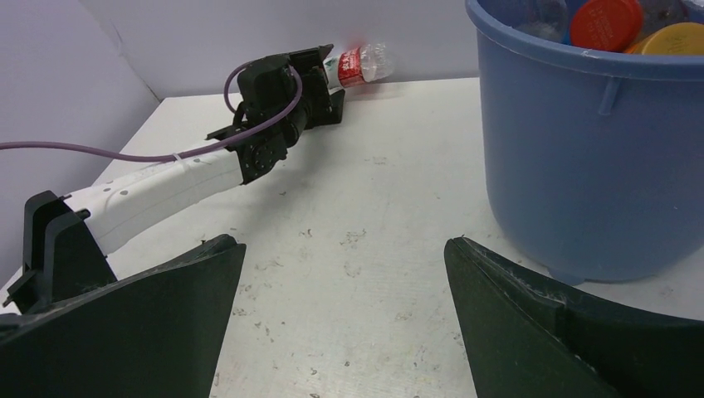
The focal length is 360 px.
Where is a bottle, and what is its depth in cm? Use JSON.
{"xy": [363, 65], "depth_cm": 62.6}
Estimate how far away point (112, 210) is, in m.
0.357
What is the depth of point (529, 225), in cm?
33.5
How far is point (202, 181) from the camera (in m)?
0.425
